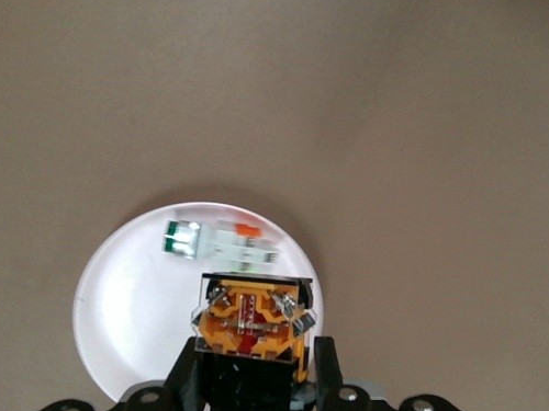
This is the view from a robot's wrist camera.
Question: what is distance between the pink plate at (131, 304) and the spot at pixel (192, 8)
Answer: Approximately 23.1 cm.

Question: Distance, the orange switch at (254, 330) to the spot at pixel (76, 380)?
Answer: Approximately 28.0 cm.

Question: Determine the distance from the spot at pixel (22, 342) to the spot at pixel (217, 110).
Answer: Approximately 23.7 cm.

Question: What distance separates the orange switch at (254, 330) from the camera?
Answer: Approximately 13.7 cm.

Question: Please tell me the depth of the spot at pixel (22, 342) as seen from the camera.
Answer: Approximately 33.8 cm.

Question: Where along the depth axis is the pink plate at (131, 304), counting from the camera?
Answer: Approximately 34.0 cm.

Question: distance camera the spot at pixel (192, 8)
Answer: Approximately 31.1 cm.

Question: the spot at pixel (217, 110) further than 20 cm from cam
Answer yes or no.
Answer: Yes.

